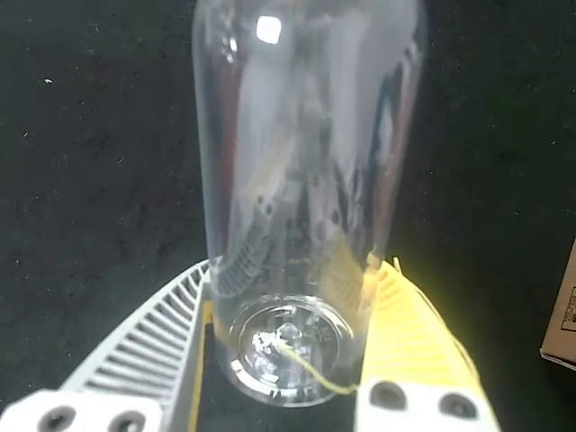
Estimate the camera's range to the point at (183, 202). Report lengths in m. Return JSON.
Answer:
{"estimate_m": 0.279}
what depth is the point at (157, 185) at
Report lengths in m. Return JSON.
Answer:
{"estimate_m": 0.289}
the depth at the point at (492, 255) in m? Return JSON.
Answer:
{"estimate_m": 0.234}
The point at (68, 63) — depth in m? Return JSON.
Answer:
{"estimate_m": 0.334}
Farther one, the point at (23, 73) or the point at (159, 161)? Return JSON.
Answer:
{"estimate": "point at (23, 73)"}
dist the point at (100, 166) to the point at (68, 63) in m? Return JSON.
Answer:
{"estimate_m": 0.099}
